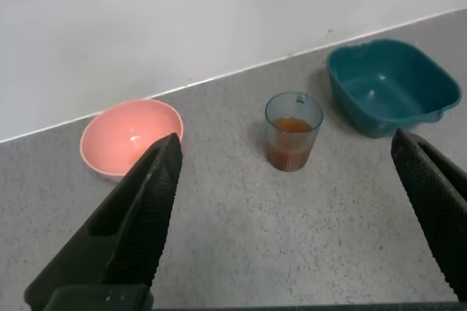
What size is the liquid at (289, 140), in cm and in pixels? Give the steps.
Actual span ≈ 8.7 cm
Edge pixels: (280, 170), (297, 119)
Apparent span = √((297 - 280)² + (170 - 119)²) = 54 px
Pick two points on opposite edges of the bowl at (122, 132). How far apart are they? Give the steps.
Actual span ≈ 14.9 cm
Edge pixels: (86, 162), (171, 106)
Apparent span = √((171 - 86)² + (162 - 106)²) = 102 px
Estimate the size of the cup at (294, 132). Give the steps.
Actual span ≈ 12.5 cm
Edge pixels: (294, 92), (294, 170)
Apparent span = 170 - 92 = 78 px
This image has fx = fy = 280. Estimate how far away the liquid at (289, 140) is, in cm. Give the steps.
Depth = focal length · actual span / apparent span = 280 · 8.7 / 54 = 45.1 cm
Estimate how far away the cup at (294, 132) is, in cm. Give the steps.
Depth = focal length · actual span / apparent span = 280 · 12.5 / 78 = 44.9 cm
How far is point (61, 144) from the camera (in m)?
0.492
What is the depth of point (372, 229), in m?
0.421
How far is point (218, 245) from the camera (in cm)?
39.9
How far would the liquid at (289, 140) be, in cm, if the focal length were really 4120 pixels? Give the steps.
Depth = focal length · actual span / apparent span = 4120 · 8.7 / 54 = 663.8 cm
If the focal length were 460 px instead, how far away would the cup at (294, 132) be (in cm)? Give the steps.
Depth = focal length · actual span / apparent span = 460 · 12.5 / 78 = 73.7 cm
